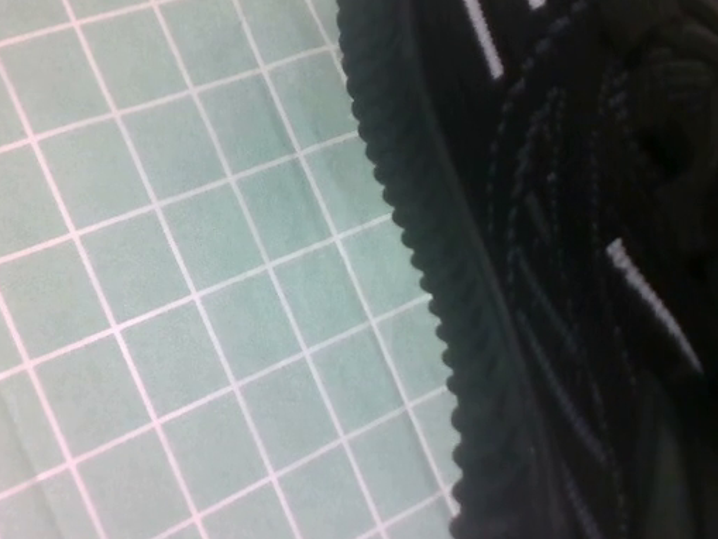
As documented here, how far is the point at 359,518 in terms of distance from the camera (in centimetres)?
43.4

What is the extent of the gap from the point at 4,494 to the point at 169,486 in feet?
0.230

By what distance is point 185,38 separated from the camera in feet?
1.456

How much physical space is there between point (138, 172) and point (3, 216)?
2.52 inches

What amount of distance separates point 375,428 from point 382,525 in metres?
0.049

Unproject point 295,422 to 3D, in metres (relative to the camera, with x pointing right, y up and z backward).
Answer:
(-0.032, -0.077, -0.431)

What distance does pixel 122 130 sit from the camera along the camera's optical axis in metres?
0.426

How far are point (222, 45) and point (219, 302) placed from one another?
0.442 ft

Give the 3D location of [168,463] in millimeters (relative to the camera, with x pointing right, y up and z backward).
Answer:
(-89, -91, -408)

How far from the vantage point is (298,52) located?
464 mm

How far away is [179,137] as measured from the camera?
0.435m

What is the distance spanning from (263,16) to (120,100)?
90 millimetres

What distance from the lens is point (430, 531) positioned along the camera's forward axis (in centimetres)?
44.5

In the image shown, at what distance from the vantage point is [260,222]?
442 mm

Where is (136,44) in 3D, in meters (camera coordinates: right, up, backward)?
(-0.111, 0.113, -0.435)

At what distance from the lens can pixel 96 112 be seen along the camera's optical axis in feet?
1.387

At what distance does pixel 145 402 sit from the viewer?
40.9 cm

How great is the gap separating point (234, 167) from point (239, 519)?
17.5 cm
